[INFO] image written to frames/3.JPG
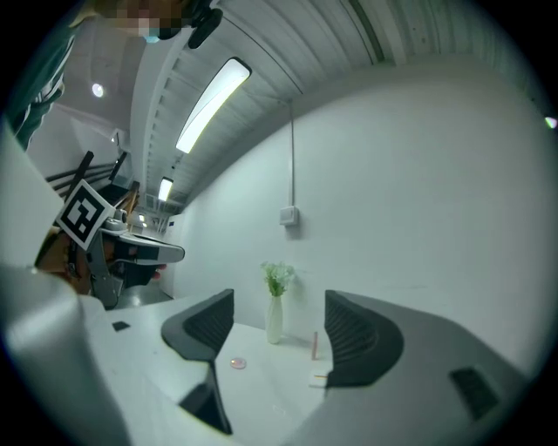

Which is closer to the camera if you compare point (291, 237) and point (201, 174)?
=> Point (291, 237)
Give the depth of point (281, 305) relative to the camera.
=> 0.500 m
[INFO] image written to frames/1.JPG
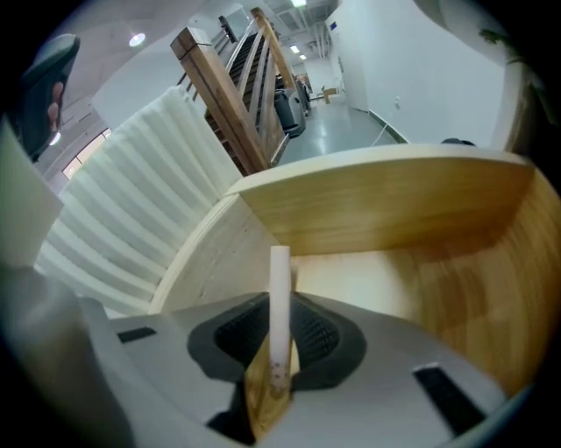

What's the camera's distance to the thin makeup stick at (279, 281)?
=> 0.099 m
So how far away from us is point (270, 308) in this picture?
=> 0.099 m
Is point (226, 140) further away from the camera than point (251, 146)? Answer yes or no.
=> Yes
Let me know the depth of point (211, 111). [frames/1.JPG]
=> 0.593 m
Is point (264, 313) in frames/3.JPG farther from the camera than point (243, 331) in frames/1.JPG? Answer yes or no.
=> Yes
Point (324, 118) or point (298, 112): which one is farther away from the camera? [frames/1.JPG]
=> Point (324, 118)
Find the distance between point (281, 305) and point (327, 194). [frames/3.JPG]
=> 0.527 m
